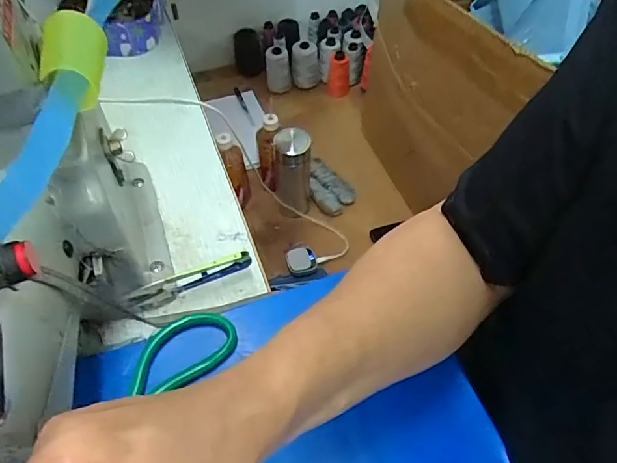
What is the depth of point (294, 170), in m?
0.904
